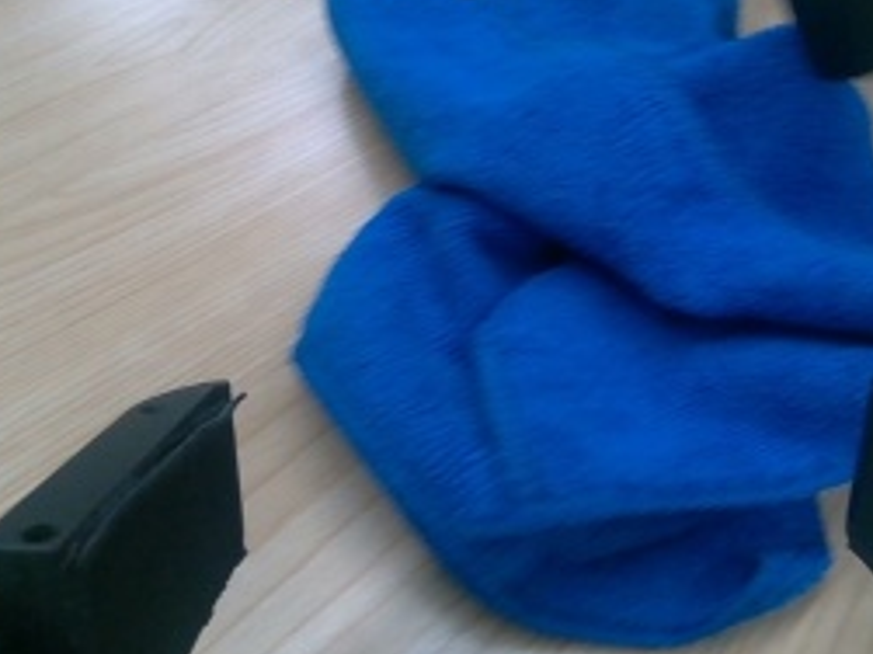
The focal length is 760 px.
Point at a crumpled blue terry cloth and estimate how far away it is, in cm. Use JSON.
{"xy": [648, 356], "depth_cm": 15.1}
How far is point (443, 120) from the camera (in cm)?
18.2
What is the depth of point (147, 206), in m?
0.203
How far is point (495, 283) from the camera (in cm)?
16.3
